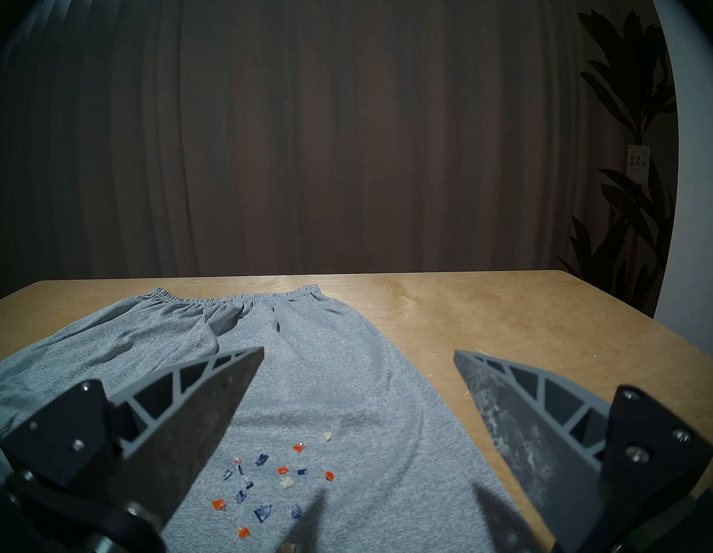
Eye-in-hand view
- depth of the pants at (321, 368): 259 mm
- which farther the spot at pixel (541, 19) or the spot at pixel (320, 390): the spot at pixel (541, 19)
- the pants at (321, 368) ↔ the spot at pixel (615, 116) distance: 1202 mm
- distance from the spot at pixel (326, 348) to the spot at pixel (320, 390): 61 mm
- the spot at pixel (232, 253) distance from the spot at pixel (391, 56): 977 mm
